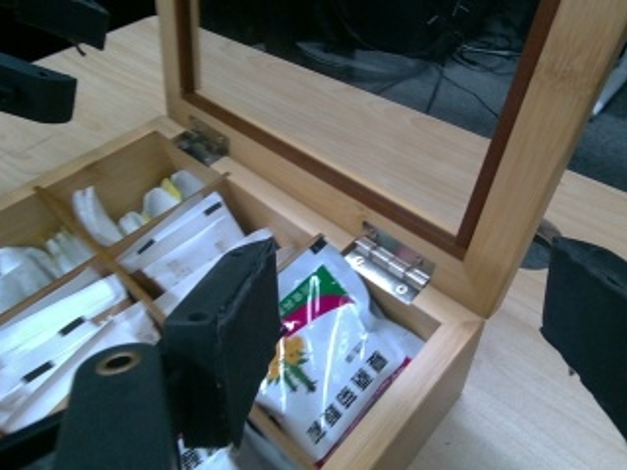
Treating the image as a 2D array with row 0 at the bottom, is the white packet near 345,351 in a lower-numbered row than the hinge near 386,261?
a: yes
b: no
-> a
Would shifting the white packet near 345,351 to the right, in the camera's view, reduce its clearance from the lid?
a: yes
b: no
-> a
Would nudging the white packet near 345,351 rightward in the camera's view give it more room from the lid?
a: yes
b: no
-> b
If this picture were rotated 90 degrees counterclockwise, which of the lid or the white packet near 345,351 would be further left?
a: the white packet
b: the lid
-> b
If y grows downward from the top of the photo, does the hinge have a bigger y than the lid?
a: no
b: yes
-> b
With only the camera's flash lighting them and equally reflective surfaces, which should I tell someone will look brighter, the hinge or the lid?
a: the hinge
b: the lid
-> a
